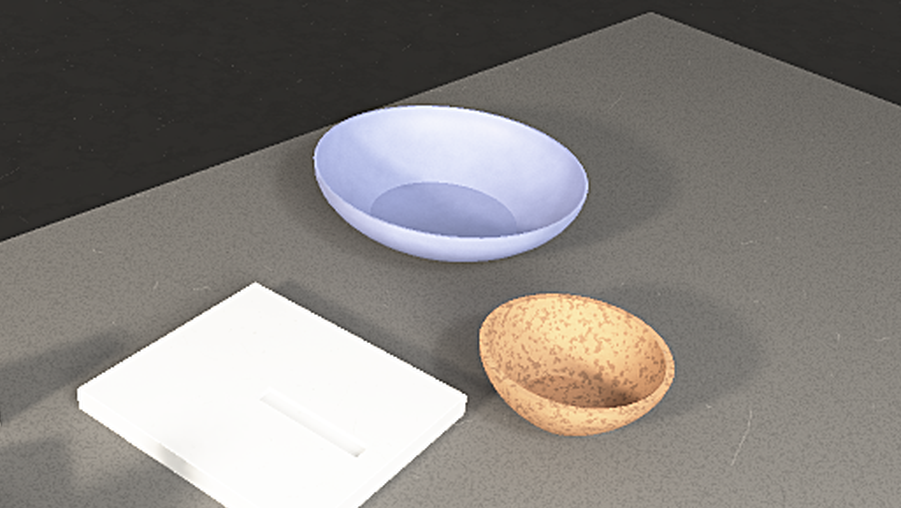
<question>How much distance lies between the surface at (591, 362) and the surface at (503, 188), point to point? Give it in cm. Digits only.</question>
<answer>21.5</answer>
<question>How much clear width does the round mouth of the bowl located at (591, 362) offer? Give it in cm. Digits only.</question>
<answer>10.4</answer>
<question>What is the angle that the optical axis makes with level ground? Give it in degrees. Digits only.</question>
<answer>32</answer>
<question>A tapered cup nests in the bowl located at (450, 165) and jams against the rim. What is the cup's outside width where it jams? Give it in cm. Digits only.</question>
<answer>19.3</answer>
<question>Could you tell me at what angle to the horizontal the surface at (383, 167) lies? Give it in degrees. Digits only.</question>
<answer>33</answer>
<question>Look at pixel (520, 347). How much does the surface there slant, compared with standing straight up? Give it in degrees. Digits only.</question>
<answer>38</answer>
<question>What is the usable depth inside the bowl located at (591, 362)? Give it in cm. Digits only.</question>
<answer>4.0</answer>
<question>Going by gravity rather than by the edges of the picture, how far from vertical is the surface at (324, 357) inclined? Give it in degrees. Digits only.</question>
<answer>90</answer>
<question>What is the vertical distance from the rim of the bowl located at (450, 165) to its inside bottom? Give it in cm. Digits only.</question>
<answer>4.4</answer>
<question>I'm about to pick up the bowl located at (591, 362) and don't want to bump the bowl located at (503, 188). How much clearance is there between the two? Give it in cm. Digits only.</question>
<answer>5.4</answer>
